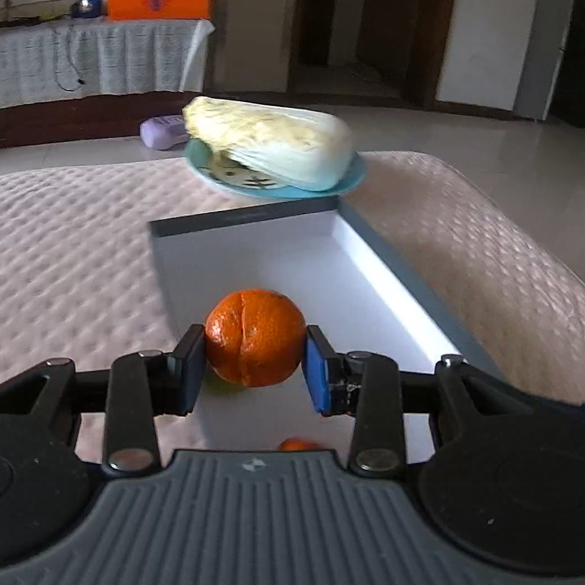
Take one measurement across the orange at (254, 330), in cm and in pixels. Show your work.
Physical size ~ 3.5 cm
Edge pixels: (252, 289), (258, 387)
Apparent size = sqrt((258 - 252)**2 + (387 - 289)**2) = 98 px
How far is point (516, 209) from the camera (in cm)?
158.8
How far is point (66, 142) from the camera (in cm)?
161.7
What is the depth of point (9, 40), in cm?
130.9
